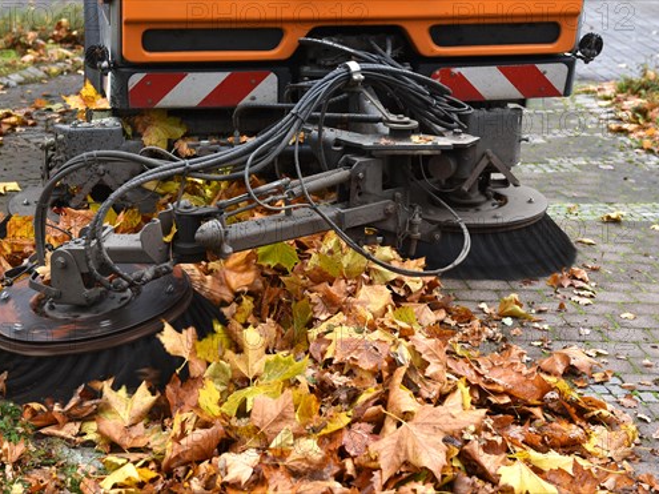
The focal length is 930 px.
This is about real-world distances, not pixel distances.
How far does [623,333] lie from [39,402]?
2.53m

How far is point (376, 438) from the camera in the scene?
112 inches

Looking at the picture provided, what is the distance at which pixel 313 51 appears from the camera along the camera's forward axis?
475cm

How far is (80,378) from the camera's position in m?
3.26

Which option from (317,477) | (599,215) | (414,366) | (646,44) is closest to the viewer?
(317,477)

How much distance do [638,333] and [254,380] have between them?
1921mm

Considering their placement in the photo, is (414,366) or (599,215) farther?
(599,215)

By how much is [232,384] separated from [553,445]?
1.11 meters

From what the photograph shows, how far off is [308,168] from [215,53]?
0.76 meters

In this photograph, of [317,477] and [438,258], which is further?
[438,258]

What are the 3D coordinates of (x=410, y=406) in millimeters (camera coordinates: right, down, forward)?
(251, 494, 2894)

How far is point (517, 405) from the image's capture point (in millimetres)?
3349

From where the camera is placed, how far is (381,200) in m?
3.94

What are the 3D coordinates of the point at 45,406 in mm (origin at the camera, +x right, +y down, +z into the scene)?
(-985, 555, 3231)

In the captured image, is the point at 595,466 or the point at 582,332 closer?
the point at 595,466

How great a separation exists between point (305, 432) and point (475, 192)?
235 cm

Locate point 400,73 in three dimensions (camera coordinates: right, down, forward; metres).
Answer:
(0.30, -0.75, 4.03)

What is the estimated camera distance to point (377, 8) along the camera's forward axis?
4.61 metres

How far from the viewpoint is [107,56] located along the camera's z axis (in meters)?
4.62

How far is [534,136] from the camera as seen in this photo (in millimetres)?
7813

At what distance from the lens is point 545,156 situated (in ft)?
23.7

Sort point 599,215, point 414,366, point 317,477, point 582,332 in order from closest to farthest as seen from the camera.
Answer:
point 317,477, point 414,366, point 582,332, point 599,215

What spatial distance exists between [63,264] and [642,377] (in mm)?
2321
